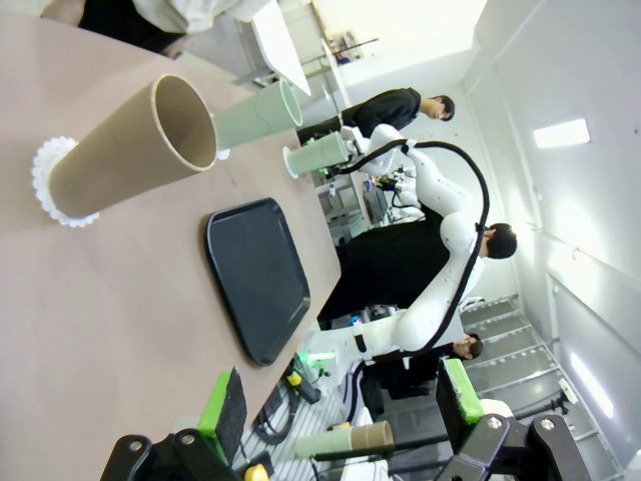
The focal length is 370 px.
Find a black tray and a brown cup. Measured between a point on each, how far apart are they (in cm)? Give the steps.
Black tray: pixel (258, 276), depth ≈ 65.6 cm
Brown cup: pixel (130, 150), depth ≈ 24.1 cm
Difference across the image ≈ 12.8 cm
Depth difference = 65.6 − 24.1 = 41.5 cm
Straight-line distance = √(difference across the image² + depth difference²) = √(12.8² + 41.5²) = 43.4 cm
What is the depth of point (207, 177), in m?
0.58
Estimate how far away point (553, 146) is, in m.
2.96
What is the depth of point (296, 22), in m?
3.86
